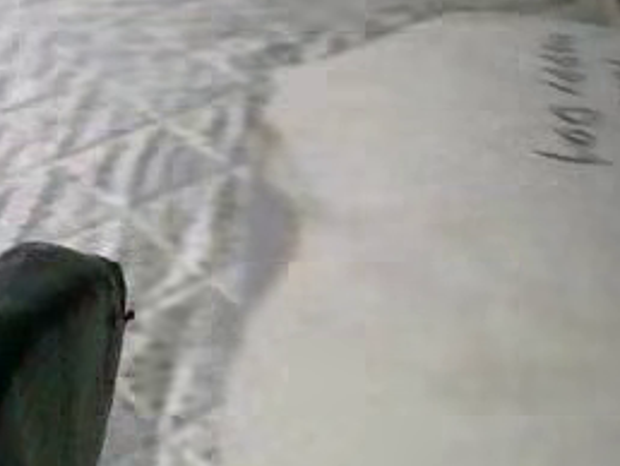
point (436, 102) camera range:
529 mm
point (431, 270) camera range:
421 mm
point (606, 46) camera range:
569 mm
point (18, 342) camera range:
78 mm
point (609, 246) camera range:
409 mm
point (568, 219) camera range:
424 mm
